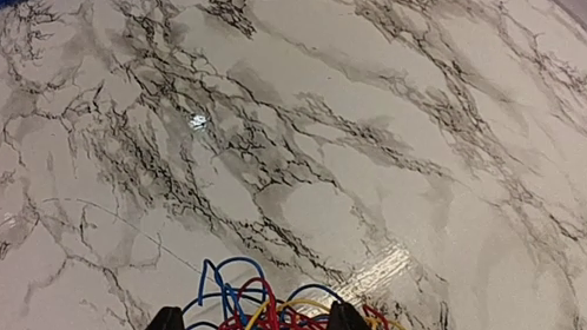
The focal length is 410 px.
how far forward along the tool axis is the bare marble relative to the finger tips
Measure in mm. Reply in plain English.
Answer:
Along the gripper's pointing direction, the bare marble lies ahead of the fingertips by 180 millimeters.
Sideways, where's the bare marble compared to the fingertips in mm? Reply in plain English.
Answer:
With respect to the gripper tips, the lateral displacement of the bare marble is 114 millimeters to the right.
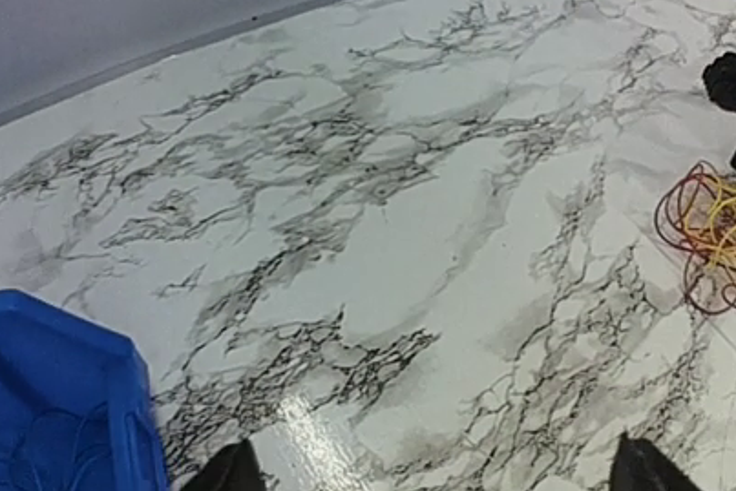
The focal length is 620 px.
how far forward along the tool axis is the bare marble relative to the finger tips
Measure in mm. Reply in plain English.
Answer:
Along the gripper's pointing direction, the bare marble lies ahead of the fingertips by 279 millimeters.
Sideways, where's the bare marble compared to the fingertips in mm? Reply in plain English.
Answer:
With respect to the gripper tips, the lateral displacement of the bare marble is 47 millimeters to the left.
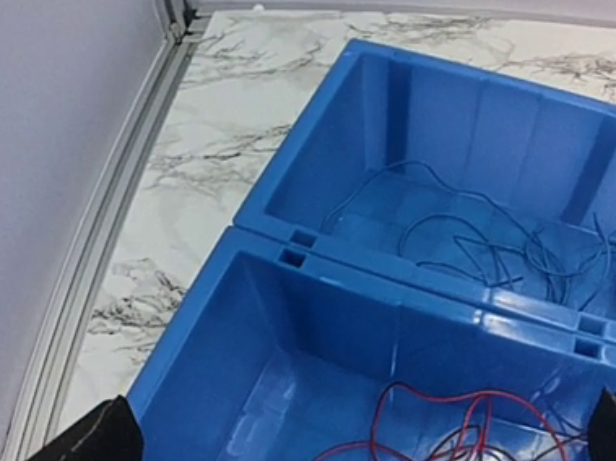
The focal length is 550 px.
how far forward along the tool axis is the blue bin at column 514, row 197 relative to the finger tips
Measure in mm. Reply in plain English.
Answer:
Along the gripper's pointing direction, the blue bin at column 514, row 197 lies ahead of the fingertips by 267 millimeters.
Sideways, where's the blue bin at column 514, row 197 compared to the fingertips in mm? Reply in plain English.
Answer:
With respect to the gripper tips, the lateral displacement of the blue bin at column 514, row 197 is 107 millimeters to the right.
